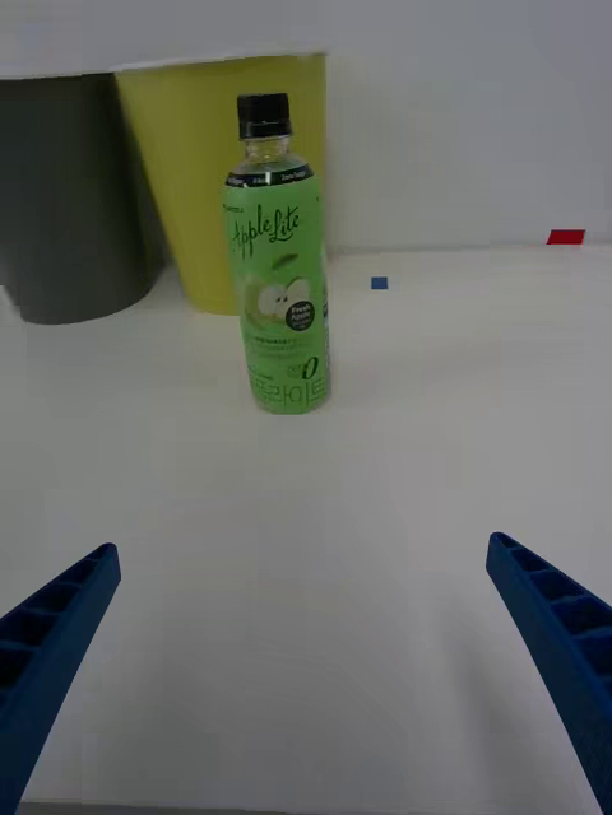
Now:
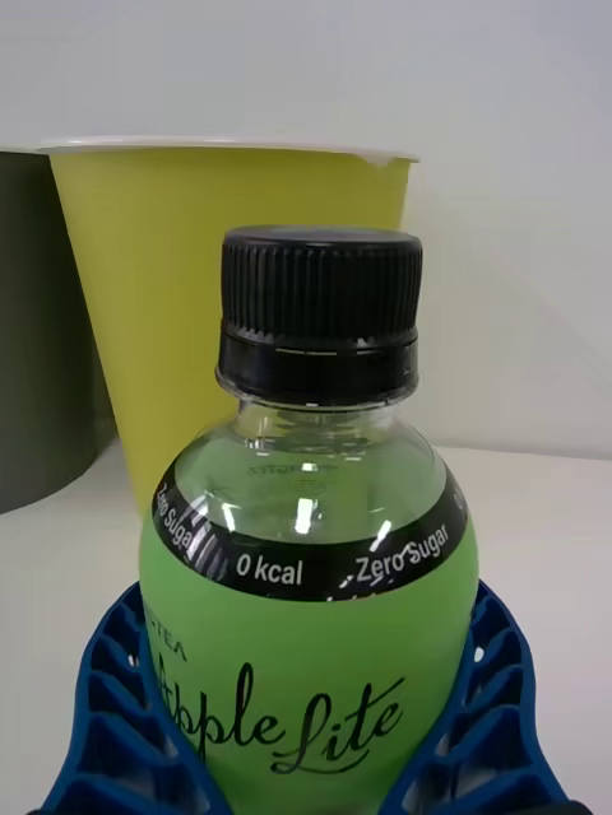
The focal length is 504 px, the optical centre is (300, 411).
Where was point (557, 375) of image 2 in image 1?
[451, 193]
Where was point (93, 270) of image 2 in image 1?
[153, 142]
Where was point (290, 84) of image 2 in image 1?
out of view
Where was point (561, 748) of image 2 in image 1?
[425, 353]
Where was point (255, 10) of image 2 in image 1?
out of view
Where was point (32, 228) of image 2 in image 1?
[102, 124]
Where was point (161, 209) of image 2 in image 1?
[193, 99]
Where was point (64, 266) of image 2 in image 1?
[120, 149]
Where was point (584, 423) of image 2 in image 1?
[474, 226]
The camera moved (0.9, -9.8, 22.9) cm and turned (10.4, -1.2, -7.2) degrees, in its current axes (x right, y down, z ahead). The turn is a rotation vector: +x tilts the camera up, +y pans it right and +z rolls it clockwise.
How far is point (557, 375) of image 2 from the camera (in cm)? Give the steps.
In image 1: (451, 193)
Lens distortion: small
Without the rotation = (451, 193) rotated by (-10.4, 1.2, 7.2) degrees = (473, 313)
Disparity in x = 473 − 557 = -84 px
Pixels from centre = 473 − 300 = 173 px
Depth = (focal length × move right − pixels from centre × move ahead) / disparity = (504 × 0.9 − 173 × 22.9) / (-84) = (453.6 − 3961.7) / (-84) = -3508.1 / (-84) = 41.8 cm
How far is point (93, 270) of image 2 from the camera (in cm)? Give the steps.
In image 1: (153, 142)
Lens distortion: small
Without the rotation = (153, 142) rotated by (-10.4, 1.2, 7.2) degrees = (202, 237)
Disparity in x = 202 − 93 = 109 px
Pixels from centre = 202 − 300 = -98 px
Depth = (focal length × move right − pixels from centre × move ahead) / disparity = (504 × 0.9 − (-98) × 22.9) / 109 = (453.6 − (-2244.2)) / 109 = 2697.8 / 109 = 24.8 cm
